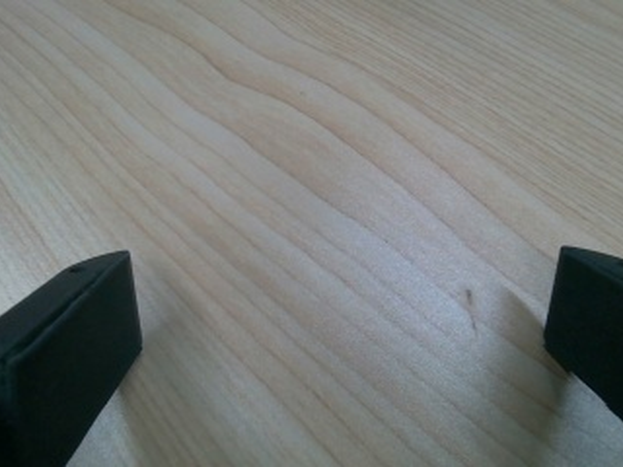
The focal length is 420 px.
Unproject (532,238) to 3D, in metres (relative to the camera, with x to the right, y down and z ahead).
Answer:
(0.056, 0.001, 0.108)

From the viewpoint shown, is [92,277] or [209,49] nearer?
[92,277]

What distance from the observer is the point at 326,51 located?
0.138m

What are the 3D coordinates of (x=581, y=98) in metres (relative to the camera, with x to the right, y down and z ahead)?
(0.083, -0.042, 0.130)

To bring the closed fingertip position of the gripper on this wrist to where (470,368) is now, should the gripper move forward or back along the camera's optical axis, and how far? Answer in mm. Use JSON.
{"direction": "back", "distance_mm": 19}

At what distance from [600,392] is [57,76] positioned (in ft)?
0.530

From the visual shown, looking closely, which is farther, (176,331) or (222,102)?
(222,102)

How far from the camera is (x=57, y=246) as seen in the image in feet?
0.347

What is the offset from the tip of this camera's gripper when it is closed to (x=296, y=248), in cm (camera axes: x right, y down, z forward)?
(-1.1, -0.3, -0.6)

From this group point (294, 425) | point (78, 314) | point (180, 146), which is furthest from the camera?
point (180, 146)

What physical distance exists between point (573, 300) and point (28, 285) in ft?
0.389

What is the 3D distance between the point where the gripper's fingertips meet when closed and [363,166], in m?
0.026

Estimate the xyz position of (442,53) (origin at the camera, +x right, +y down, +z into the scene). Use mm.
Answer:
(43, -59, 138)

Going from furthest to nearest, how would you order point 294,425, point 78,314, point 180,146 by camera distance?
point 180,146
point 294,425
point 78,314

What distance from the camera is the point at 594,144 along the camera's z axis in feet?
0.399

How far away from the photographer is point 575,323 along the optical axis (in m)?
0.077

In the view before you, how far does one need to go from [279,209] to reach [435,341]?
50 mm

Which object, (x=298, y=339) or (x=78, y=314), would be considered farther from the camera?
(x=298, y=339)

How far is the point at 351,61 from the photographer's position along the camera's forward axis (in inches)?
5.34

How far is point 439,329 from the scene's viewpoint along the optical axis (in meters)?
0.097

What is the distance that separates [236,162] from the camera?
117mm

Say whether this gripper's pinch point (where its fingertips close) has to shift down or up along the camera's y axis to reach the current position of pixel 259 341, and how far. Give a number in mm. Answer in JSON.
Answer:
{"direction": "down", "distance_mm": 18}

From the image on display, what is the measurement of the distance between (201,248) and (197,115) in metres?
0.043

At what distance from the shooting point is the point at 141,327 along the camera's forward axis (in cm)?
9.7

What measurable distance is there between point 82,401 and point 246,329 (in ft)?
0.125

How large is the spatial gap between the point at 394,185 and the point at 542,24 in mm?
87

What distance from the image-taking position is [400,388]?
0.301 ft
